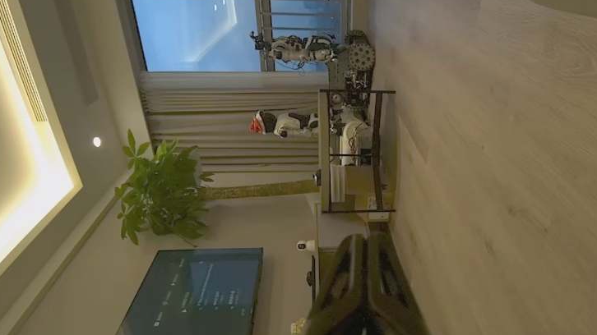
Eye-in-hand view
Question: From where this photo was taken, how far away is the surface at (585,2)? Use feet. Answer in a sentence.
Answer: The z-distance from the camera to the surface at (585,2) is 0.7ft.

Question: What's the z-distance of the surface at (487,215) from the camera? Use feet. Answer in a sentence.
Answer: The camera sees the surface at (487,215) at a depth of 3.8ft.

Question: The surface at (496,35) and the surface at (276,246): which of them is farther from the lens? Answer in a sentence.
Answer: Of the surface at (496,35) and the surface at (276,246), the more distant from the viewpoint is the surface at (276,246).

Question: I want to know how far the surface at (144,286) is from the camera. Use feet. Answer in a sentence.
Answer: In camera coordinates, the surface at (144,286) has a depth of 10.2ft.

